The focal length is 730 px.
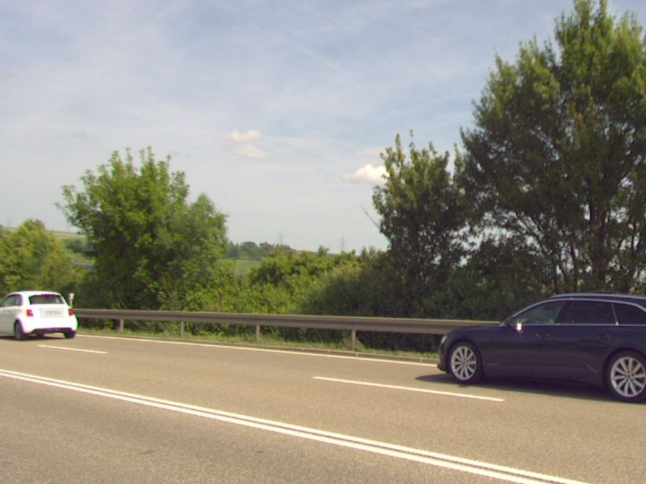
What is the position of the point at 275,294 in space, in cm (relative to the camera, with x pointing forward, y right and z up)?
(2493, -149, -171)

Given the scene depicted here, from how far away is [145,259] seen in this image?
31628mm

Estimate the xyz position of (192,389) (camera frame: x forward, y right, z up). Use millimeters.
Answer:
(11779, -1976, -2229)

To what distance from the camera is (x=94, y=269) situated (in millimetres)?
36096

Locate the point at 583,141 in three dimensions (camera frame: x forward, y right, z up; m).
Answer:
(15.99, 5.87, 2.24)

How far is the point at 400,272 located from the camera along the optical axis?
20568 millimetres

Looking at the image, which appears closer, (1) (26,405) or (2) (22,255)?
(1) (26,405)

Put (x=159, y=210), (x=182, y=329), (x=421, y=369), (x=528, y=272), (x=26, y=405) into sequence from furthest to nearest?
(x=159, y=210) → (x=182, y=329) → (x=528, y=272) → (x=421, y=369) → (x=26, y=405)

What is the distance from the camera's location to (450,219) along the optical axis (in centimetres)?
1957

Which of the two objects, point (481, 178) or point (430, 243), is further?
point (430, 243)

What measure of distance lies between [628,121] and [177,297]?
1890 centimetres

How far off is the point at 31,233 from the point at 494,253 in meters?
35.8

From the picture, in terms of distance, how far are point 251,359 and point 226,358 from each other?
0.73 meters

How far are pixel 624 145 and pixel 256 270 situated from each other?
600 inches

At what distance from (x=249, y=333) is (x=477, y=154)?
10.6m

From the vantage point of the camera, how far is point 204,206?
108 feet

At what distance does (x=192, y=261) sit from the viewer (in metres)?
29.3

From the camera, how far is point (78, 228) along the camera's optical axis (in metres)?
33.2

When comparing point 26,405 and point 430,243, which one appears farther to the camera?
point 430,243

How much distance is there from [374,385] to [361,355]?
17.7 feet

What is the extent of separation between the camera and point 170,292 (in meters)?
30.9

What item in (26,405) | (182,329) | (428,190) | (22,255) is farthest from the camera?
(22,255)

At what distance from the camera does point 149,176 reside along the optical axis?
1246 inches
